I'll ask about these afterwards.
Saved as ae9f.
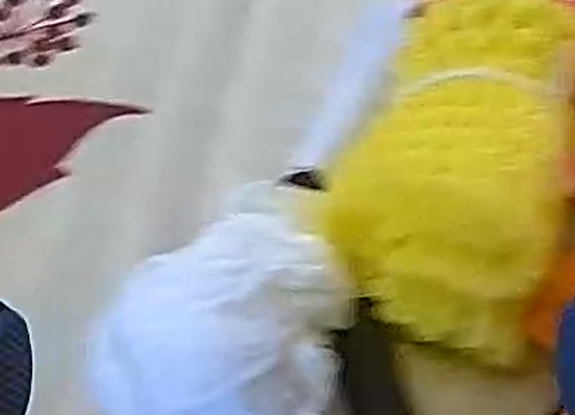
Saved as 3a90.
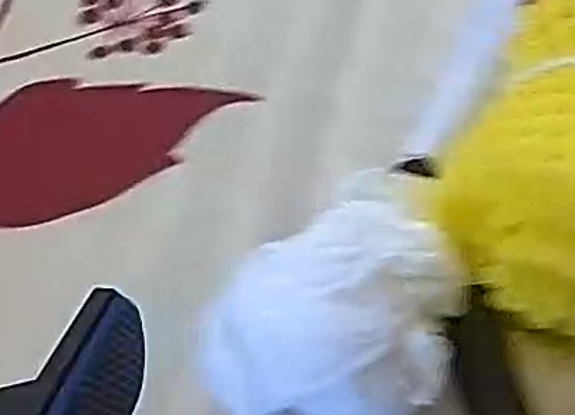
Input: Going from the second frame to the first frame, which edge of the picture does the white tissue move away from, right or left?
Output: right
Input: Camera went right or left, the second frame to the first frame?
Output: right
